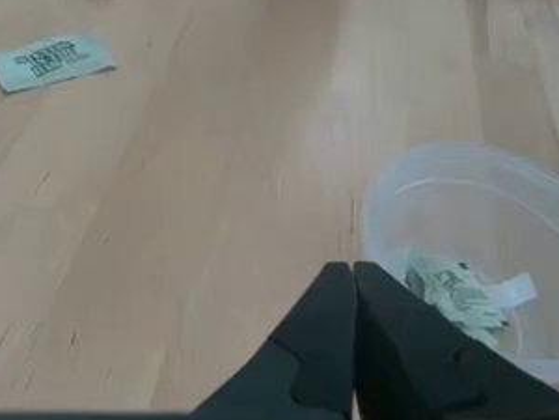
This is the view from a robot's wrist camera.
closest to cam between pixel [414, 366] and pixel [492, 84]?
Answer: Pixel [414, 366]
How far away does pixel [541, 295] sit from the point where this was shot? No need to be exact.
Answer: 26 cm
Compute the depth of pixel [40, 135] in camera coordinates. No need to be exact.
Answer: 29 cm
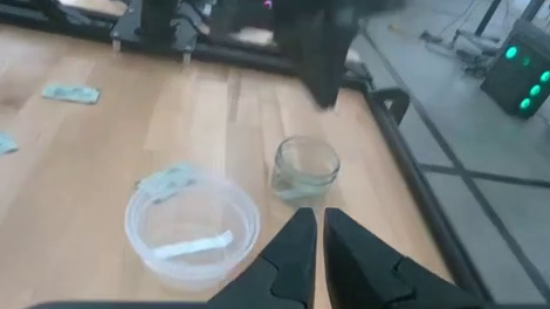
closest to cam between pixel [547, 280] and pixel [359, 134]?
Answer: Pixel [359, 134]
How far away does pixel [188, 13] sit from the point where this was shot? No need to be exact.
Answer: 64 cm
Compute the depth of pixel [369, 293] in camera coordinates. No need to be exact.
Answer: 7 cm
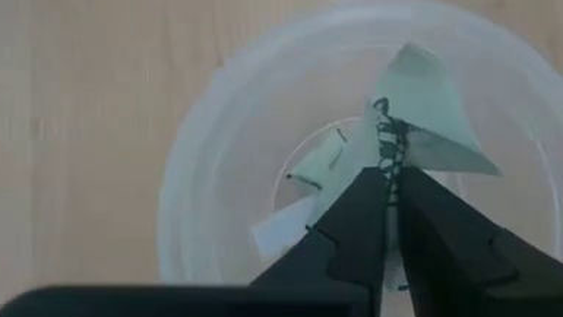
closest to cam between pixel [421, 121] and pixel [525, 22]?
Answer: Pixel [421, 121]
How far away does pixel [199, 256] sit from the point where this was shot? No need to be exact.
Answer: 12 cm
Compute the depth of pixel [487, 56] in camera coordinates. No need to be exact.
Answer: 12 cm
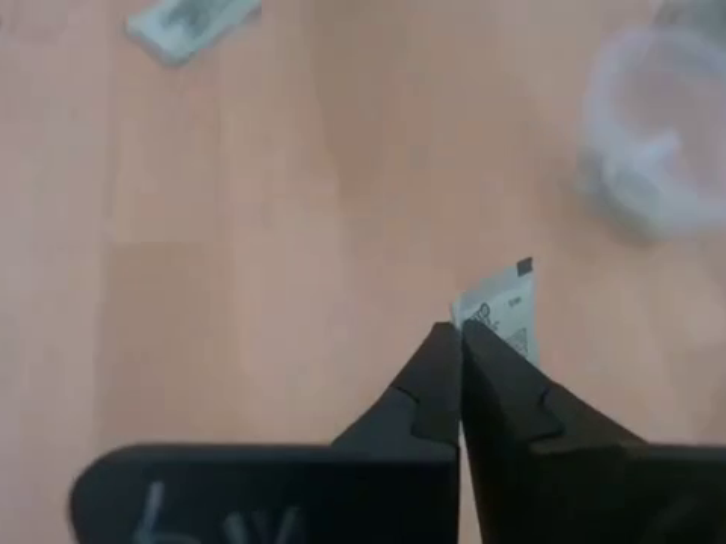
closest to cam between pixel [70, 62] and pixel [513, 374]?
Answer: Pixel [513, 374]
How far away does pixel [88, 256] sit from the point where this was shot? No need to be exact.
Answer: 20 cm
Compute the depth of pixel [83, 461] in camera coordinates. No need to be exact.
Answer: 17 cm
